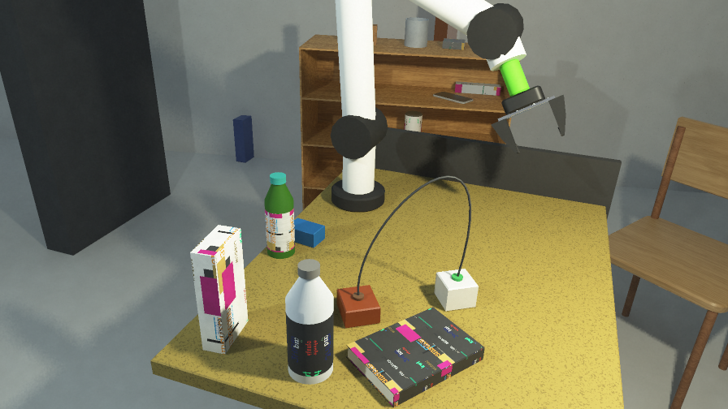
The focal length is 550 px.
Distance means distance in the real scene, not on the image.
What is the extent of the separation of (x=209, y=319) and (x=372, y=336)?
24.6 cm

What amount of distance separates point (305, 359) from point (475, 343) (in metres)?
0.26

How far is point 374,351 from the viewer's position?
32.01 inches

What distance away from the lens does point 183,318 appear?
85.91 inches

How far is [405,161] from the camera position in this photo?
1.46 metres

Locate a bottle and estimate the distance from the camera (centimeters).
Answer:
[279, 218], 103.7 centimeters

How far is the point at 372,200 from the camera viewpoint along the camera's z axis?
4.125ft

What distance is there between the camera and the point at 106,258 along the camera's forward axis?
2.55 m

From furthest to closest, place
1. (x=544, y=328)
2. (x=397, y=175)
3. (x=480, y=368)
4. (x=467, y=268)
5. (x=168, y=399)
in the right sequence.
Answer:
(x=168, y=399), (x=397, y=175), (x=467, y=268), (x=544, y=328), (x=480, y=368)

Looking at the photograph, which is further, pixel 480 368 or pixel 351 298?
pixel 351 298

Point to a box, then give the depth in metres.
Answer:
(220, 288), 0.785 metres

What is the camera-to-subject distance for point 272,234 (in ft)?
3.46

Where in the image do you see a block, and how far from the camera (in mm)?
[308, 232], 1107 mm

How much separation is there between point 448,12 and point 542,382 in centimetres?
70.1

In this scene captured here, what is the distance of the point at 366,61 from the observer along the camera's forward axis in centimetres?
114.4

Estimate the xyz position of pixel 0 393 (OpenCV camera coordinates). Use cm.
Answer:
(-119.7, 62.4, 180.9)

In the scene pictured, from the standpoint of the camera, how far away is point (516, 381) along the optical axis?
800 millimetres

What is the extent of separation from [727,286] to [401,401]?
55.47 inches

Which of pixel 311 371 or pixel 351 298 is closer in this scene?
pixel 311 371

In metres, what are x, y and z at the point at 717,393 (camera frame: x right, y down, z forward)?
(1.223, 0.657, 1.904)
